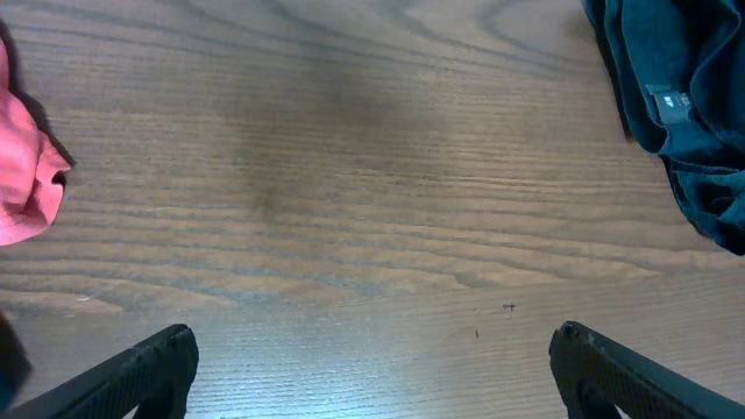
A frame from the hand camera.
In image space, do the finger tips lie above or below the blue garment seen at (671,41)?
below
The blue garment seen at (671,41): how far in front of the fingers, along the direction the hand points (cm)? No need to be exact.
31
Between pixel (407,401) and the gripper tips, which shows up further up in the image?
the gripper tips
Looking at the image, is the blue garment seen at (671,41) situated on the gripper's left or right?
right
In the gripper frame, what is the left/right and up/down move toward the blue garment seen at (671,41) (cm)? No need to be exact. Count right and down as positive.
[27, -6]
